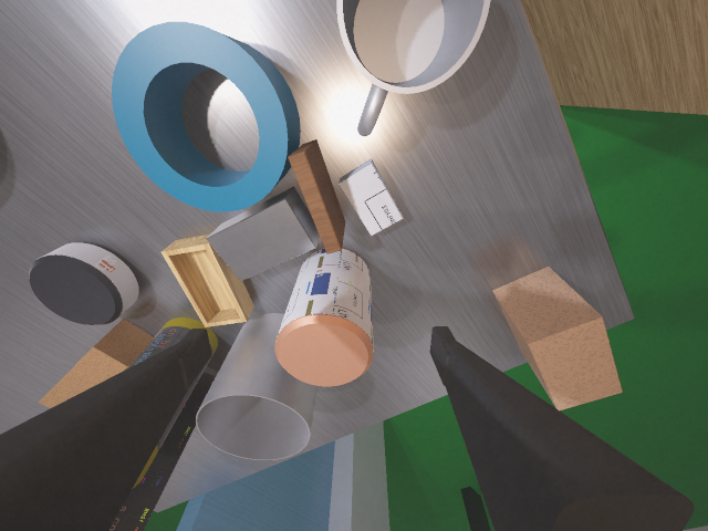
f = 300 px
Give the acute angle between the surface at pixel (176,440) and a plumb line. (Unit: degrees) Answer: 0
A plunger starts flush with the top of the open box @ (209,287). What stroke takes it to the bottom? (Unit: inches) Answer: 0.8
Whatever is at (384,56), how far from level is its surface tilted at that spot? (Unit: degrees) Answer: 0
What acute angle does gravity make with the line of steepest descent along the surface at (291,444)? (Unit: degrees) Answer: 0
